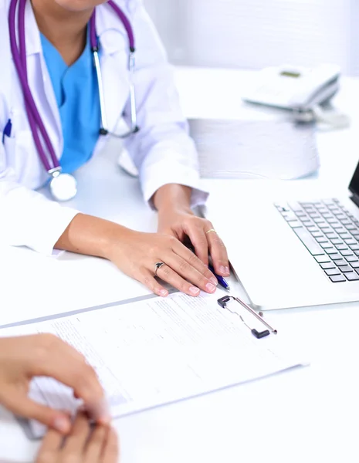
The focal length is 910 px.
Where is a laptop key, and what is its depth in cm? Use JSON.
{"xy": [309, 241], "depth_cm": 142.2}
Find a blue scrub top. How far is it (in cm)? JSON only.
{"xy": [75, 103], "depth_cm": 162.3}
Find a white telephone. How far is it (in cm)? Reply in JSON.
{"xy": [299, 91], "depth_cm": 199.2}
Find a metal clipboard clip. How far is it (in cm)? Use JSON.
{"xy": [252, 312], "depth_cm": 127.1}
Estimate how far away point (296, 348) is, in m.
1.22
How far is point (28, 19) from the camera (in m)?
1.52
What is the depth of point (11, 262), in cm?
140.0
